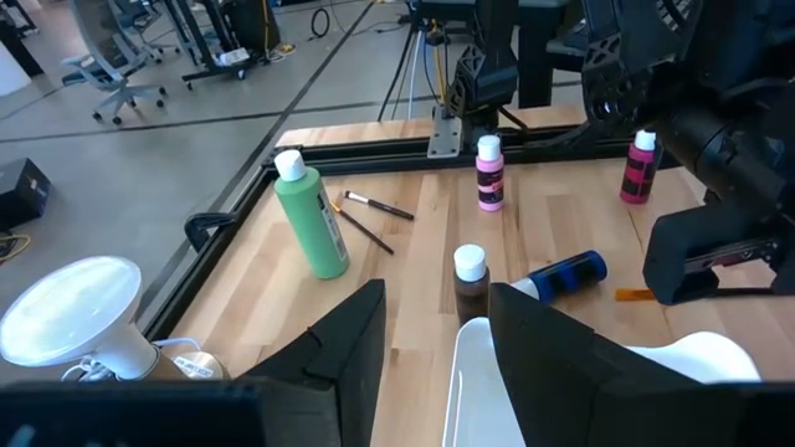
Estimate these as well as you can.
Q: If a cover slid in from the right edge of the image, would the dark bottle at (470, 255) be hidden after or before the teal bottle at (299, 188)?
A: before
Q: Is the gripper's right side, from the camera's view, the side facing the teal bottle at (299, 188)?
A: no
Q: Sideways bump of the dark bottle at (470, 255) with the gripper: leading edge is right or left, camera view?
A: right
